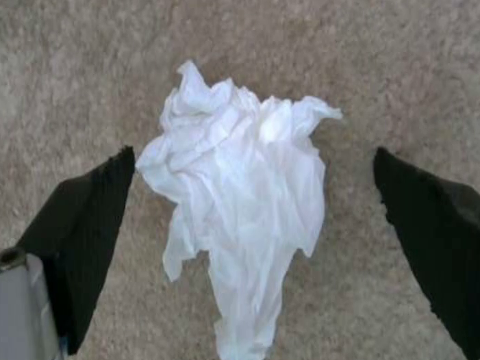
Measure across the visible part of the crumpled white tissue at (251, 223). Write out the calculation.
True size ~ 7.5 cm
Endpoints: (140, 174), (313, 250)
Size in pixels = sqrt((313 - 140)**2 + (250 - 174)**2) = 189 px
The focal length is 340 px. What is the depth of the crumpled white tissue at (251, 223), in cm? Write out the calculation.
Depth = focal length * true size / size in pixels = 340 * 7.5 / 189 = 13.5 cm
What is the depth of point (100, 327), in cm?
16.4
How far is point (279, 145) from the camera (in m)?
0.125
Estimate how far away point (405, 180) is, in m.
0.106
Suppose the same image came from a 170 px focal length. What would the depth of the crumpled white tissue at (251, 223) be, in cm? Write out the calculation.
Depth = focal length * true size / size in pixels = 170 * 7.5 / 189 = 6.7 cm
